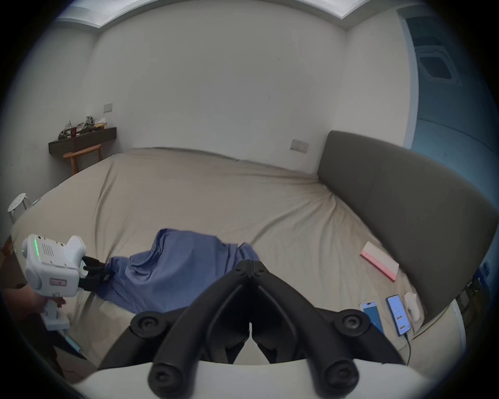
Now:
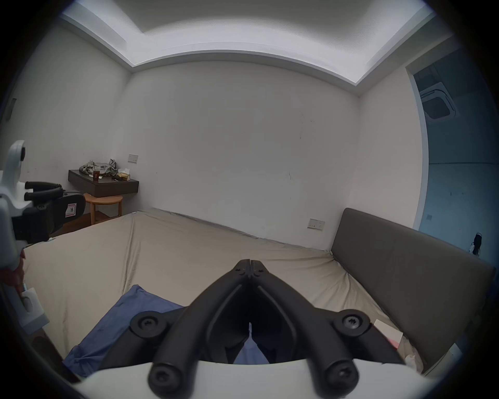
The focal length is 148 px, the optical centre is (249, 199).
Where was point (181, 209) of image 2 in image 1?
[159, 143]
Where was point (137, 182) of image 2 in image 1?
[115, 128]
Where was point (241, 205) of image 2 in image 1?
[219, 128]
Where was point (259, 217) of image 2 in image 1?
[238, 138]
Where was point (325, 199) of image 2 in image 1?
[308, 120]
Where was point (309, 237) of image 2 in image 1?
[293, 159]
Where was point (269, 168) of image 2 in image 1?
[246, 88]
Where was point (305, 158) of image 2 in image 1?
[284, 78]
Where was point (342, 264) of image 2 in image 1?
[328, 186]
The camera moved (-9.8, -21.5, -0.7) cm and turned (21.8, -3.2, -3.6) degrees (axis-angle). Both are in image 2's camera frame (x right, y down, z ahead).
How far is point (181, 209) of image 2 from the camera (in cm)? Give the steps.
Match in image 1: (159, 143)
Lens distortion: too large to triangulate
Depth ≈ 143.0 cm
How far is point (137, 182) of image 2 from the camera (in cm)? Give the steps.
Match in image 1: (115, 128)
Lens distortion: too large to triangulate
Depth ≈ 139.7 cm
